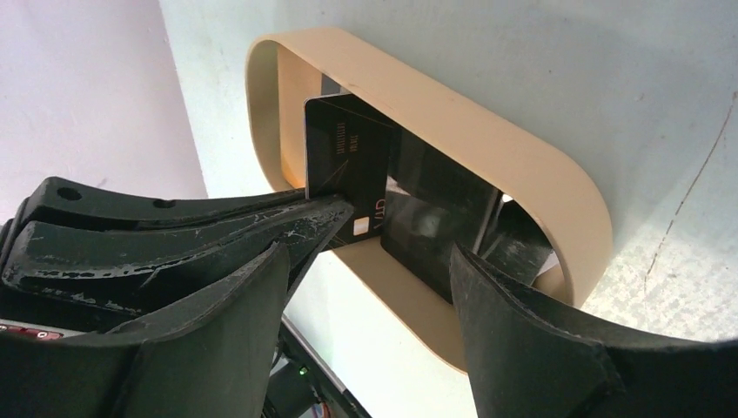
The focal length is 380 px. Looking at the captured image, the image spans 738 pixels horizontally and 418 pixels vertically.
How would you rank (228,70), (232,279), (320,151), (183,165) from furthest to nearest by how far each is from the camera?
1. (183,165)
2. (228,70)
3. (320,151)
4. (232,279)

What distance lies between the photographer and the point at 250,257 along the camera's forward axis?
6.31 inches

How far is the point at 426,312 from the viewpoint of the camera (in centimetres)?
18.7

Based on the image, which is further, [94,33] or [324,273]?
[94,33]

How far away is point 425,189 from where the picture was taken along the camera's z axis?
0.559 feet

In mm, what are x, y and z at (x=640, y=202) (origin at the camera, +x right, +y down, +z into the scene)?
(89, -2, 123)

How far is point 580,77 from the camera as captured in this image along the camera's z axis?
0.399ft

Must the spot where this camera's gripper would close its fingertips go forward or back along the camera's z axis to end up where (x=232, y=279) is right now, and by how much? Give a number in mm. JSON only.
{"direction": "back", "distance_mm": 49}

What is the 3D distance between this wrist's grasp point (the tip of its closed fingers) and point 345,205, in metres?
0.036

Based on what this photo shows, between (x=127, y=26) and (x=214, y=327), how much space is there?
0.461m

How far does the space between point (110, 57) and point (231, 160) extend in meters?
0.180

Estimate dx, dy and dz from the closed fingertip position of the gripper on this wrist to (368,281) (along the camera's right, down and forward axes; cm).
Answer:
(0.0, 2.1, 4.7)

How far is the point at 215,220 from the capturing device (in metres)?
0.162

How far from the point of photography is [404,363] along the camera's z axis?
30.1 centimetres

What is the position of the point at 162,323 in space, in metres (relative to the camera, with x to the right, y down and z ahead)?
(-0.041, 0.022, 0.073)

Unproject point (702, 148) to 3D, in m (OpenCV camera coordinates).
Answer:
(0.094, -0.017, 0.106)

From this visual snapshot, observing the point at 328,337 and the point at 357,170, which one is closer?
the point at 357,170

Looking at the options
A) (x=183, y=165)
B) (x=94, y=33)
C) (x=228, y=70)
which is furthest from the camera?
(x=183, y=165)

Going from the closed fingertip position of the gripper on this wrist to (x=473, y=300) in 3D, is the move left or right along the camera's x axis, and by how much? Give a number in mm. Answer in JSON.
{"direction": "right", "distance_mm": 32}

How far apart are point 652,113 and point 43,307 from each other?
0.199 metres

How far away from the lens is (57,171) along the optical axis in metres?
0.436

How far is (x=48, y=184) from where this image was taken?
0.465 feet

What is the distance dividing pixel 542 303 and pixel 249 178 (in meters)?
0.340

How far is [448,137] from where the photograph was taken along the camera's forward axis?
0.122 metres

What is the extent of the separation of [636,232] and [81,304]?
192 mm

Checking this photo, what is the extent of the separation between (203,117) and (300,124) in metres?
0.263

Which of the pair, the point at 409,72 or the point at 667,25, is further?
the point at 409,72
